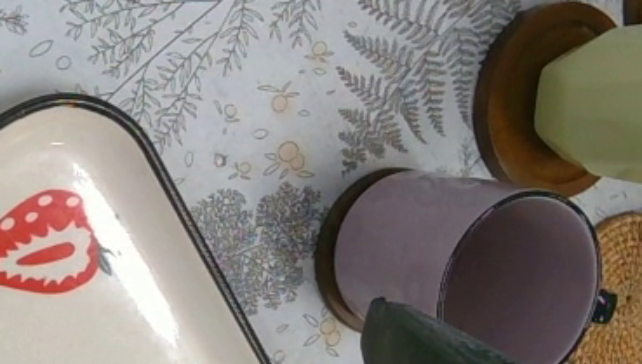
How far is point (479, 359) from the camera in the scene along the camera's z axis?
0.113 metres

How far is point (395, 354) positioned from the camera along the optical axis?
5.36 inches

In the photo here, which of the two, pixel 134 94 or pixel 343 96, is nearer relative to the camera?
pixel 134 94

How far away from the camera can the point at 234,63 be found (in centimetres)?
35.5

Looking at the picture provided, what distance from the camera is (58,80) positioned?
311mm

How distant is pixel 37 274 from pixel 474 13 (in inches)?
10.50

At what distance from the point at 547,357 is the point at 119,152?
0.696 ft

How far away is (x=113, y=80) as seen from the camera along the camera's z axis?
0.324 m

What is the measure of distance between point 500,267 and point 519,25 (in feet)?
0.447

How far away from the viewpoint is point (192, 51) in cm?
34.3

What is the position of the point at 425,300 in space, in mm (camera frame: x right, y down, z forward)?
(41, 49, 320)

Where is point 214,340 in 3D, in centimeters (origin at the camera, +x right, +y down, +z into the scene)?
(-5.2, 7.7, 35.8)

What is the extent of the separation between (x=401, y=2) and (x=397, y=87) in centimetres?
4.3

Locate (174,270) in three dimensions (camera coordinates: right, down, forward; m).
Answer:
(-0.068, 0.041, 0.342)

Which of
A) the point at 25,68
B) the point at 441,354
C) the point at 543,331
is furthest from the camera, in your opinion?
the point at 543,331

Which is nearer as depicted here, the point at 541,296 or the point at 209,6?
the point at 209,6

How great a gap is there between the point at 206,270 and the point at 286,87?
9.8 centimetres

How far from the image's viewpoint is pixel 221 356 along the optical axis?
0.361 meters

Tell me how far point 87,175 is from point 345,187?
13.8cm

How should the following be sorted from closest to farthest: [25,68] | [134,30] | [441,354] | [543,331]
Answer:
[441,354], [25,68], [134,30], [543,331]

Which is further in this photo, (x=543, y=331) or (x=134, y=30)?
(x=543, y=331)

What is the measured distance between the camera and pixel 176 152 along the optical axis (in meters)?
0.344

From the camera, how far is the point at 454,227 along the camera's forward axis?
1.055 ft
